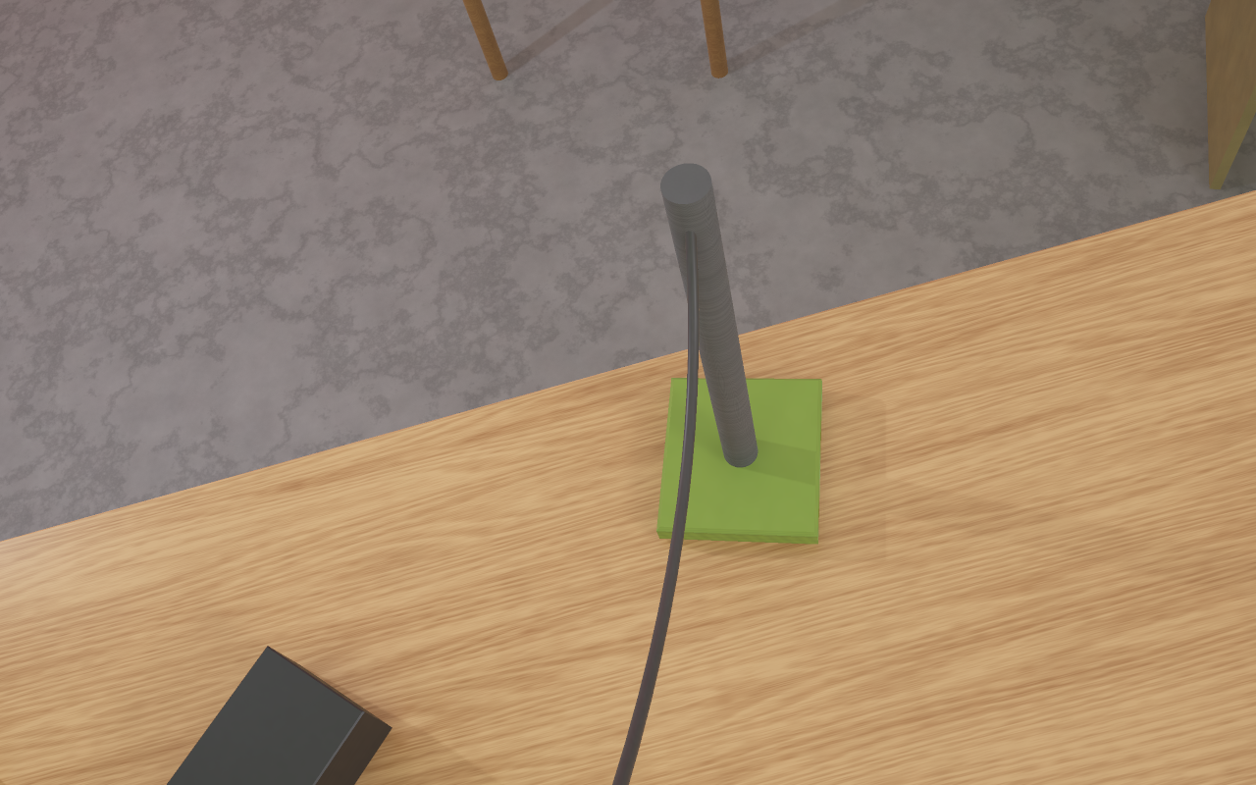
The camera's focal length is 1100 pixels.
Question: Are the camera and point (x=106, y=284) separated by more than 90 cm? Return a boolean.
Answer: True

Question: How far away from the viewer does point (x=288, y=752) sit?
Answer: 54.3 cm

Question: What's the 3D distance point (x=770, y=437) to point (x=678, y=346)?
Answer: 97.1 cm

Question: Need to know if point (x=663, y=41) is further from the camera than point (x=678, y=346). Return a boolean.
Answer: True

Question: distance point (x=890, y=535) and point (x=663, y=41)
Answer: 144.4 cm

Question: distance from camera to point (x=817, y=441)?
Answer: 59.9 cm

